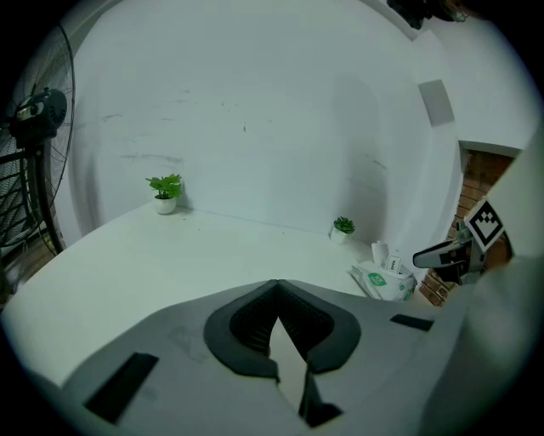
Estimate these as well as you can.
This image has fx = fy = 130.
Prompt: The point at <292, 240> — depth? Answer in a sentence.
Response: From the viewpoint of this photo, the point at <292, 240> is 330 millimeters away.

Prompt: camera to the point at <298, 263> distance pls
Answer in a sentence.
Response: Relative to the camera, the point at <298, 263> sits at a depth of 244 millimeters.

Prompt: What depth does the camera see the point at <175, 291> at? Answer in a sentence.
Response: The photo places the point at <175, 291> at a depth of 121 millimeters.

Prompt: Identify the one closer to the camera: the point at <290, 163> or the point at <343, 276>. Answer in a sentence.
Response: The nearer to the camera, of the point at <290, 163> and the point at <343, 276>, is the point at <343, 276>.

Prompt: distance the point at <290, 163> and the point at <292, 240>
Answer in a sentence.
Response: The 3D distance between the point at <290, 163> and the point at <292, 240> comes to 207 millimeters.

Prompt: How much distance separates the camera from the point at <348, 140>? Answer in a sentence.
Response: In camera coordinates, the point at <348, 140> has a depth of 325 millimeters.

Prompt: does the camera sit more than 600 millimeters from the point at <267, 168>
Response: no

